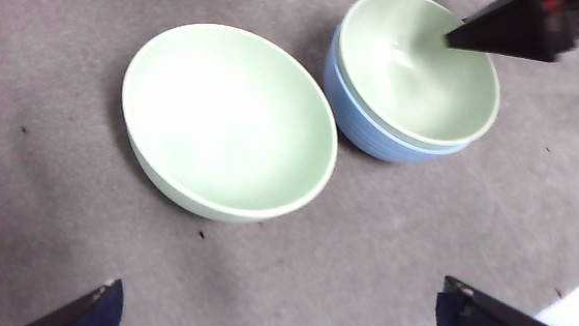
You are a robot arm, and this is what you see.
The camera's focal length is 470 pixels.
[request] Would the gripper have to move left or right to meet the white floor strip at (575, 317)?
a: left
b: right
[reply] b: right
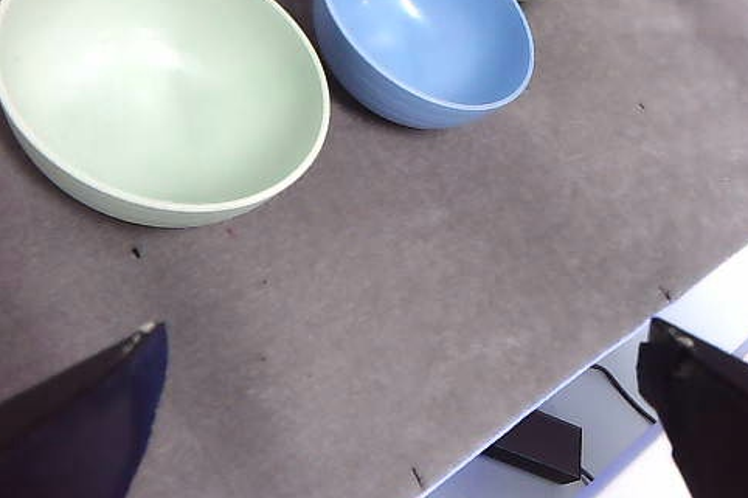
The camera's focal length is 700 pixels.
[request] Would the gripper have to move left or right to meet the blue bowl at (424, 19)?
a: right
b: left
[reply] a: right
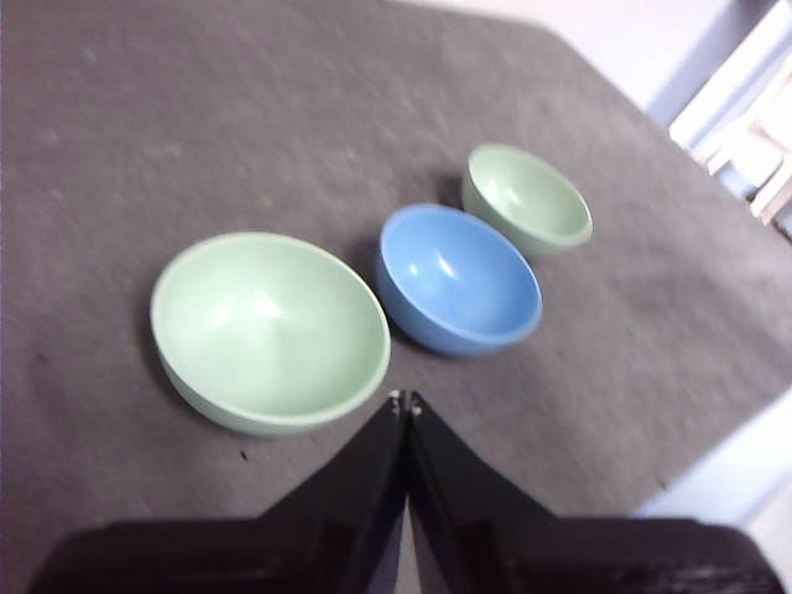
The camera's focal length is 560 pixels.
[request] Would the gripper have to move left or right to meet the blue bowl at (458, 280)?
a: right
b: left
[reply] a: right
